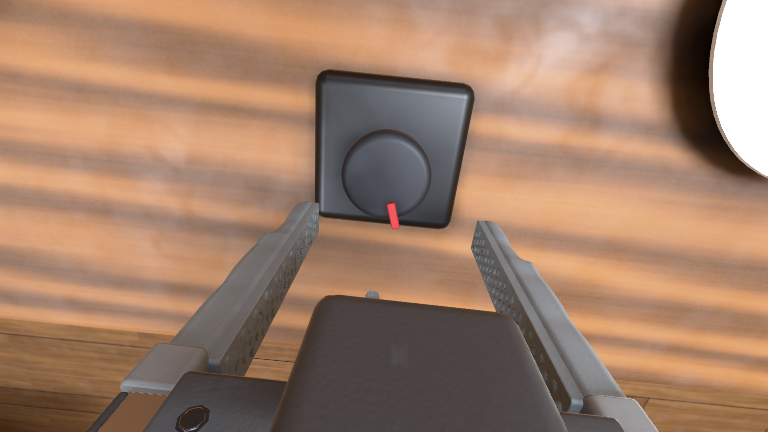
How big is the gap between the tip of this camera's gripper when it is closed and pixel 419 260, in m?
0.07

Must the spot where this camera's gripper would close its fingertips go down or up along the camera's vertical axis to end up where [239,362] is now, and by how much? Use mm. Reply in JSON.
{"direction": "down", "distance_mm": 33}

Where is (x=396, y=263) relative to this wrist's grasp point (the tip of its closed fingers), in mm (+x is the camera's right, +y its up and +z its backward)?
(2, -29, -60)

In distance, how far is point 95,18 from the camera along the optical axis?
0.17 metres

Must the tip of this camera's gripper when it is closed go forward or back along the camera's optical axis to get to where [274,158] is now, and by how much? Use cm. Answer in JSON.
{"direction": "forward", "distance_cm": 3.3}

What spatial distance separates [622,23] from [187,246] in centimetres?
29.6

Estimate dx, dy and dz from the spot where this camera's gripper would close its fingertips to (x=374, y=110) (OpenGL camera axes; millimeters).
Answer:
(-12, 63, -10)

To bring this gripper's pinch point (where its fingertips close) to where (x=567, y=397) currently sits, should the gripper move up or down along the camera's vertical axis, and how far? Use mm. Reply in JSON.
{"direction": "down", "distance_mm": 37}

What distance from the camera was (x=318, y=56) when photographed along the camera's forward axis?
177mm

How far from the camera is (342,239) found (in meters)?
0.22

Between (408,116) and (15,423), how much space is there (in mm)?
2847

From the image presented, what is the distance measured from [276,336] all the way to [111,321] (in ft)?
0.44

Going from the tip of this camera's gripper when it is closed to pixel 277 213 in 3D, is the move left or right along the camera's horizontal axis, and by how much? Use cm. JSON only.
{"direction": "left", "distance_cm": 7.8}

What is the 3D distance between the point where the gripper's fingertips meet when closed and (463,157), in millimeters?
65

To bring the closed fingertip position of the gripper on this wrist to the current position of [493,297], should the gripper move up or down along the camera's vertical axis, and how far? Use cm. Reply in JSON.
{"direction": "down", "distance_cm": 2.7}

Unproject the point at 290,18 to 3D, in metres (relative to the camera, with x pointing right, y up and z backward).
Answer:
(-0.049, 0.104, -0.170)

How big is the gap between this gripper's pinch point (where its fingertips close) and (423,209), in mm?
39

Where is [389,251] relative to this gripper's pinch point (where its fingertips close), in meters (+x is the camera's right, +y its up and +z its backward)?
(-0.003, -0.020, -0.057)

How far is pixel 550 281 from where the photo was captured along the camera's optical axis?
0.755 feet

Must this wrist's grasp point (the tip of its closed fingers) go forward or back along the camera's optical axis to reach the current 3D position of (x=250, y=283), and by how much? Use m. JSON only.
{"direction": "back", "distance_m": 0.069}
